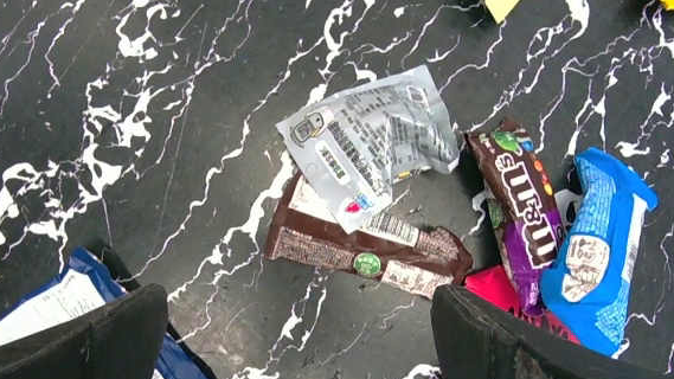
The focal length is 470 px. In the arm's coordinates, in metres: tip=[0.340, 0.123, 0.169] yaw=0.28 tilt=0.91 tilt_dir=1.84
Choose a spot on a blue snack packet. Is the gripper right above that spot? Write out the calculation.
Blue snack packet: pixel (586, 283)
Going straight down, the gripper lands at: (302, 273)
Offset right in the image ≈ 0.156 m
Offset up in the image ≈ -0.003 m
Image right, in the arm's axes = (cos(yaw), sin(yaw)) = (cos(0.28), sin(0.28)) = (0.961, 0.276)
Image up, in the arm's axes = (-sin(yaw), cos(yaw)) = (-0.276, 0.961)
Move = offset right × image right + offset up × image up = 0.156 × (0.961, 0.276) + (-0.003) × (-0.276, 0.961) = (0.151, 0.040) m
Target = tip + move = (0.340, 0.123) + (0.151, 0.040) = (0.491, 0.163) m
Distance to move = √(0.151² + 0.040²) = 0.156 m
Lined up (within 0.02 m)? 0.156 ≥ 0.02, so no
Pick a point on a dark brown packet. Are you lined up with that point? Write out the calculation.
Dark brown packet: pixel (309, 238)
Going straight down, the gripper lands at: (302, 273)
Offset right in the image ≈ 0.005 m
Offset up in the image ≈ 0.021 m
Image right, in the arm's axes = (cos(yaw), sin(yaw)) = (cos(0.28), sin(0.28)) = (0.961, 0.276)
Image up, in the arm's axes = (-sin(yaw), cos(yaw)) = (-0.276, 0.961)
Move = offset right × image right + offset up × image up = 0.005 × (0.961, 0.276) + 0.021 × (-0.276, 0.961) = (-0.001, 0.022) m
Target = tip + move = (0.340, 0.123) + (-0.001, 0.022) = (0.339, 0.145) m
Distance to move = √((-0.001)² + 0.022²) = 0.022 m
Lined up (within 0.02 m)? 0.022 ≥ 0.02, so no
